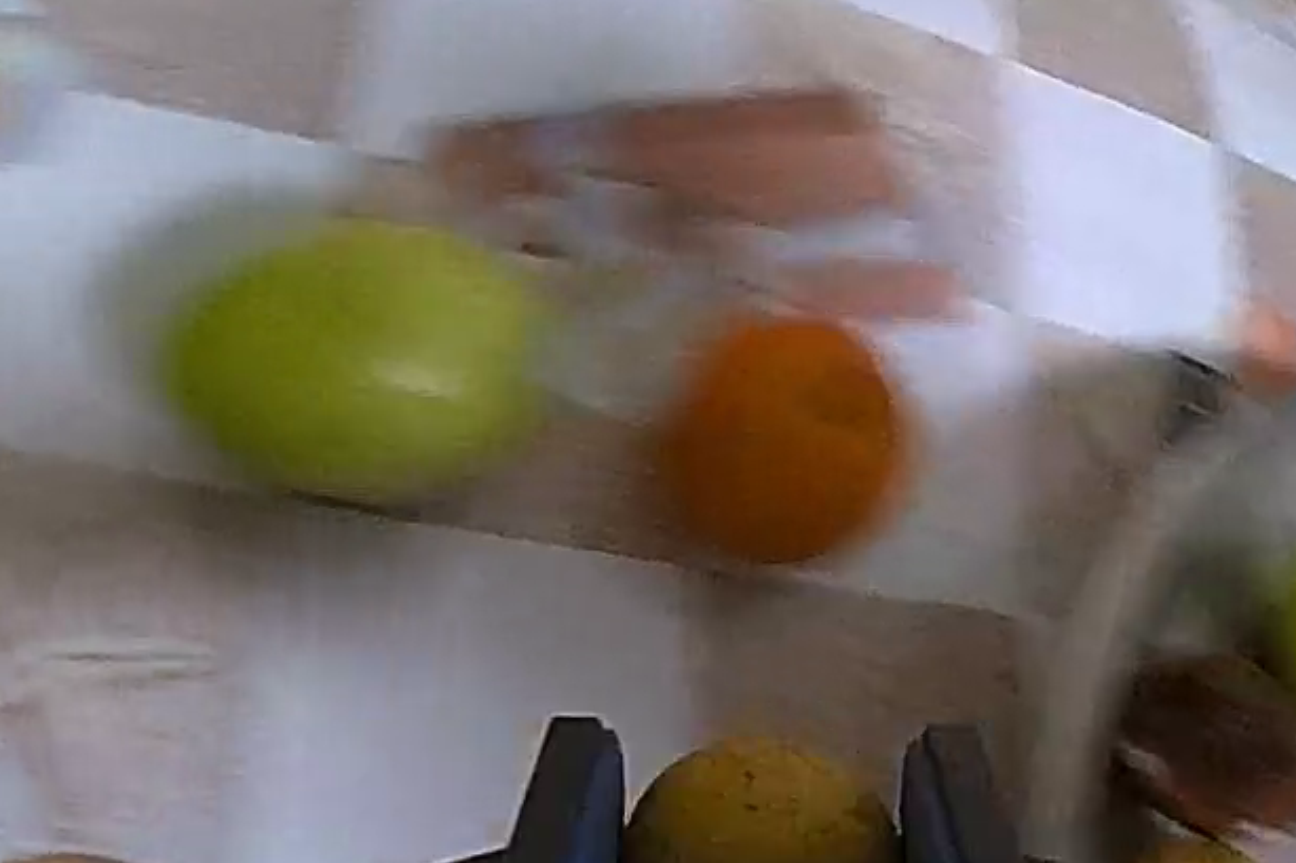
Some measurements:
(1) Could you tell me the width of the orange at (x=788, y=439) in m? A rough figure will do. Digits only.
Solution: 0.03
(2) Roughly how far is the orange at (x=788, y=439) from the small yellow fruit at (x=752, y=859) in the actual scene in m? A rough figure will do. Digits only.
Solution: 0.09
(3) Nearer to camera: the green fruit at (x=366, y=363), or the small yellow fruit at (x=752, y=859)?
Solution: small yellow fruit
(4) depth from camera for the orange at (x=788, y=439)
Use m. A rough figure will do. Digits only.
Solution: 0.19
